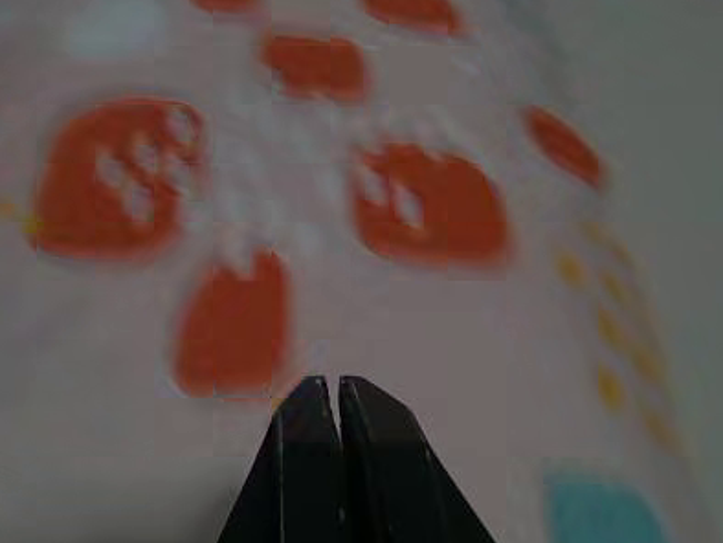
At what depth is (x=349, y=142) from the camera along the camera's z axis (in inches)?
11.85

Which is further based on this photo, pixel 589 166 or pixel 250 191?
pixel 589 166

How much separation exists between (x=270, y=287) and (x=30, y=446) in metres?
0.092

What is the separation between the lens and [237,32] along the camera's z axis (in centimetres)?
34.3

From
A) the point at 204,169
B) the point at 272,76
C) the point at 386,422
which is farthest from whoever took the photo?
the point at 272,76

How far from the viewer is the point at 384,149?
0.301 metres

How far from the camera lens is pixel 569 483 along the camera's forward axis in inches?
9.36

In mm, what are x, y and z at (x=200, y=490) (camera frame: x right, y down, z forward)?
(-47, 64, 206)

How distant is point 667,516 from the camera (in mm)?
251

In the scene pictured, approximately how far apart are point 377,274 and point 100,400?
0.103 metres

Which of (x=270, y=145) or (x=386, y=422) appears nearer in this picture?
(x=386, y=422)

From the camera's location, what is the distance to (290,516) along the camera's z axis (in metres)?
0.075

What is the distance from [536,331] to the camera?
265 mm

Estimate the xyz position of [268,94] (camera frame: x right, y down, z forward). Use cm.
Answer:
(-4.0, -7.6, 31.4)

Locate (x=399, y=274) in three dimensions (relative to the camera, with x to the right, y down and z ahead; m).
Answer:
(0.012, 0.001, 0.262)

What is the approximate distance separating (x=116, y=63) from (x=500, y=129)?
172 millimetres

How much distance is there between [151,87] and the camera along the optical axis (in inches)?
12.07

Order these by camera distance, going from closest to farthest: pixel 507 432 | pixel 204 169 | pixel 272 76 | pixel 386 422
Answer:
pixel 386 422
pixel 507 432
pixel 204 169
pixel 272 76

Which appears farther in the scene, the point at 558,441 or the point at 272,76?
the point at 272,76

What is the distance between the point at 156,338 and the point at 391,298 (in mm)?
81

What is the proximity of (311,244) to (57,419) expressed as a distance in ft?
0.343

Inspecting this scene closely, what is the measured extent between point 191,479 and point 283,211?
4.16 inches

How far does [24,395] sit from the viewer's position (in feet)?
0.705
